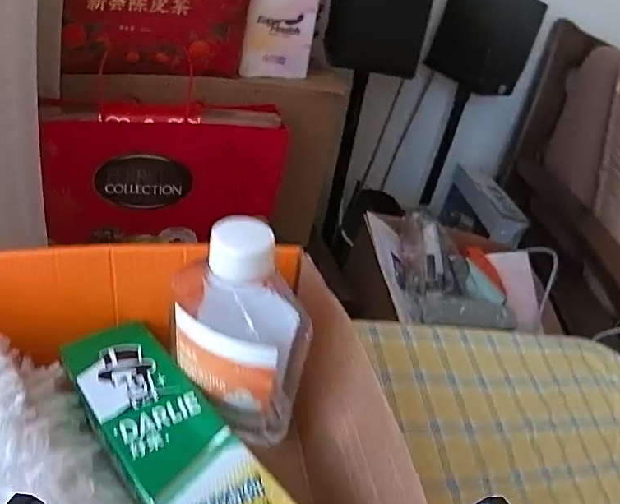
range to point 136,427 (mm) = 224
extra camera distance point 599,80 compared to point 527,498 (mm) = 613
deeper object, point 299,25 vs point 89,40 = point 299,25
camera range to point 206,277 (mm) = 236
